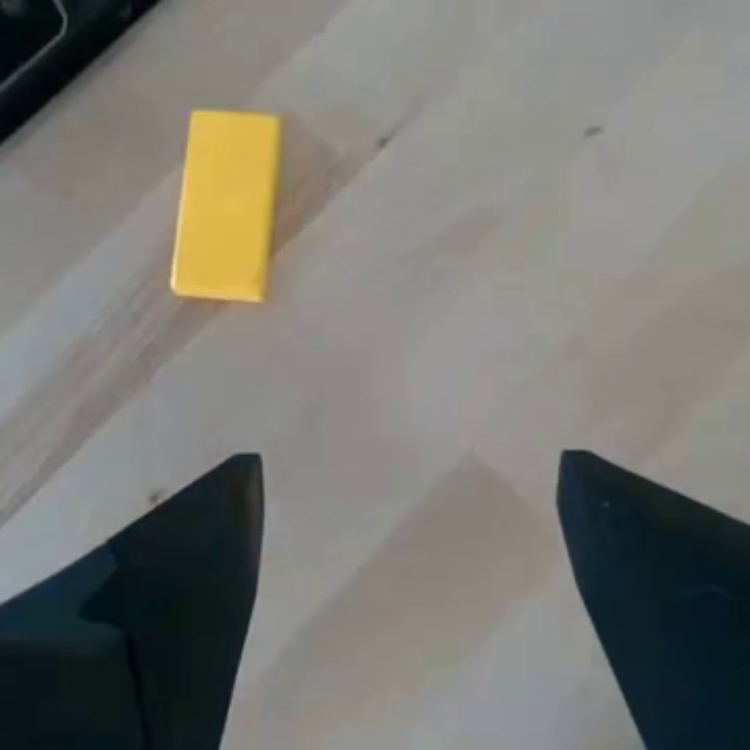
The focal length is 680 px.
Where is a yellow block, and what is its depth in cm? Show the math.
Position in the image: (230, 173)
Edge pixels: (216, 299), (237, 112)
Apparent size = √((237 − 216)² + (299 − 112)²) = 188 px
Real size ≈ 6.4 cm
Distance = focal length × real size / apparent size = 680 × 6.4 / 188 = 23.1 cm
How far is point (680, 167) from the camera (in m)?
0.246
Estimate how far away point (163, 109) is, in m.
0.243
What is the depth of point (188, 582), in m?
0.067
